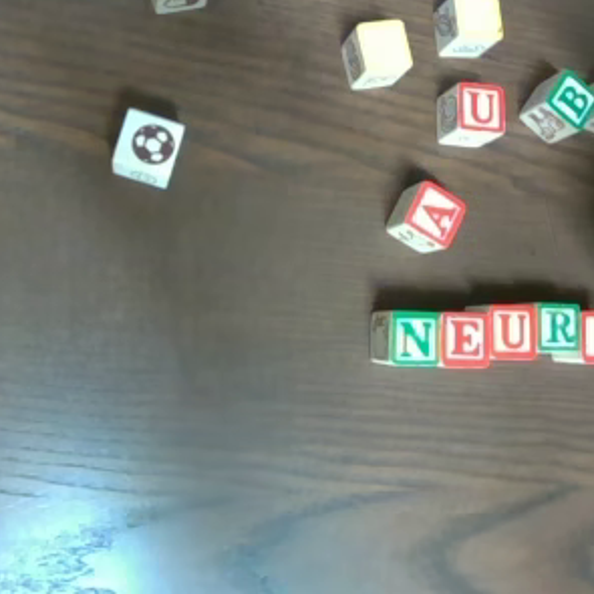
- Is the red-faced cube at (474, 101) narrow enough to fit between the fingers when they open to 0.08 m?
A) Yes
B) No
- A) Yes
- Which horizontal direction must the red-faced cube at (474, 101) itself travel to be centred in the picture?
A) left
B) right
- A) left
